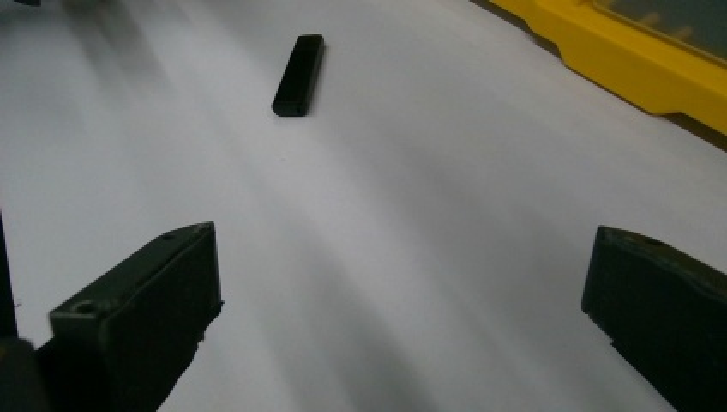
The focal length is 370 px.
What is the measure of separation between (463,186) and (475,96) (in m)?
0.06

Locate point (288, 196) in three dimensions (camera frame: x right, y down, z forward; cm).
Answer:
(-3.5, -0.4, 17.5)

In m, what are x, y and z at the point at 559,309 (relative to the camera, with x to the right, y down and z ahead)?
(0.071, 0.038, 0.134)

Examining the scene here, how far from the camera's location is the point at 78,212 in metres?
0.19

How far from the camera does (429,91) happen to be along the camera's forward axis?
0.20 m

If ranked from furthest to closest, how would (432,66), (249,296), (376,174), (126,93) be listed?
(126,93) → (432,66) → (376,174) → (249,296)

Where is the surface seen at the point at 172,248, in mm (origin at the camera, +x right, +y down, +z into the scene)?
(-37, 8, 73)

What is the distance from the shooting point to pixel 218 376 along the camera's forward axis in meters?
0.14

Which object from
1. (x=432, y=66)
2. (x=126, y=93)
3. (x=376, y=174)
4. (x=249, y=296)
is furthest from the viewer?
(x=126, y=93)

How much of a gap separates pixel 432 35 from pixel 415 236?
136mm

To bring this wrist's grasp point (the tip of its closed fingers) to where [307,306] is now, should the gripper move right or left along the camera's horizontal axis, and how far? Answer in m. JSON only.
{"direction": "left", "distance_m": 0.030}

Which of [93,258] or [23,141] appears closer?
[93,258]

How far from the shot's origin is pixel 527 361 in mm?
126

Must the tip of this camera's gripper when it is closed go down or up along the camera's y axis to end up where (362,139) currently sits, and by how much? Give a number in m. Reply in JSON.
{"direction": "up", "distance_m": 0.040}

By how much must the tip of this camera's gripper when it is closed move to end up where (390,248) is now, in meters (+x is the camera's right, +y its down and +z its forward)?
(0.002, 0.011, 0.042)

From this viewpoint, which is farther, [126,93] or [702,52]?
[126,93]

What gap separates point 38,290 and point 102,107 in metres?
0.12

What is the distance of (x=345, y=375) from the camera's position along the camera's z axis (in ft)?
0.43

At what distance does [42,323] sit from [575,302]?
21.4 cm

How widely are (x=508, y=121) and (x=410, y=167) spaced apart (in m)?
0.06

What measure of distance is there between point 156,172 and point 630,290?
20.4 cm

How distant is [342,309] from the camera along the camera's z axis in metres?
0.14

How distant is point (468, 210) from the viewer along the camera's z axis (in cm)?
15.9

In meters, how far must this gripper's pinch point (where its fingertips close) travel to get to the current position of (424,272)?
0.04

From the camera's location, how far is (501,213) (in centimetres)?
15.6

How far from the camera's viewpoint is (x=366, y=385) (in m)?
0.13
